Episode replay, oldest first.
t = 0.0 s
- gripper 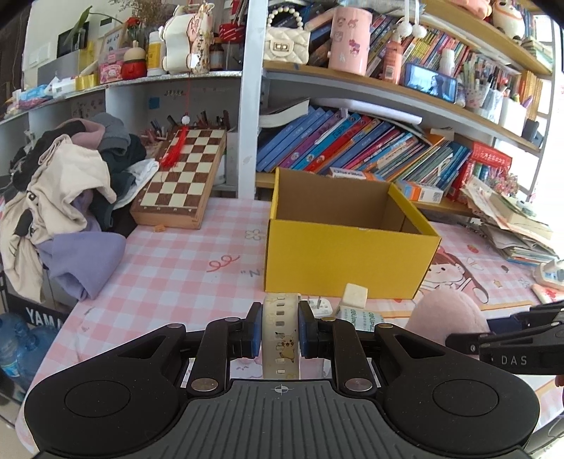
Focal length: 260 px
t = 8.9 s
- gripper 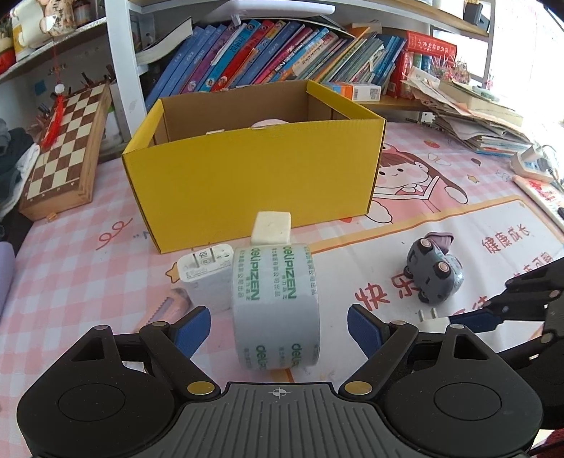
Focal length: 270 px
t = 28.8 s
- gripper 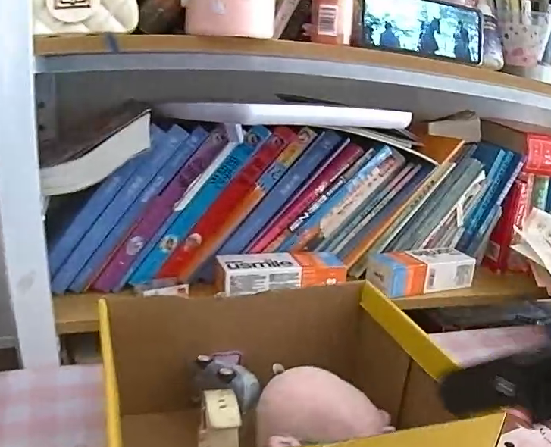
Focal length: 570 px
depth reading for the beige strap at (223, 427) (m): 0.343
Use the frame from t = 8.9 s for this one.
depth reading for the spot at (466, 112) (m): 0.416
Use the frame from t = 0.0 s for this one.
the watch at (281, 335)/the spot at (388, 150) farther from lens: spot at (388, 150)
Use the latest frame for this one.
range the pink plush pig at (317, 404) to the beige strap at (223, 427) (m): 0.088
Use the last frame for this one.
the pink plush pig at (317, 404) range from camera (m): 0.401
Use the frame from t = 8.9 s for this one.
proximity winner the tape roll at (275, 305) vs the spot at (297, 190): tape roll at (275, 305)
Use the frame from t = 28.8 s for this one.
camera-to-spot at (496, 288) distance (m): 0.747
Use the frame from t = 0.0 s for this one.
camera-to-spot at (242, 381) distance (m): 0.062
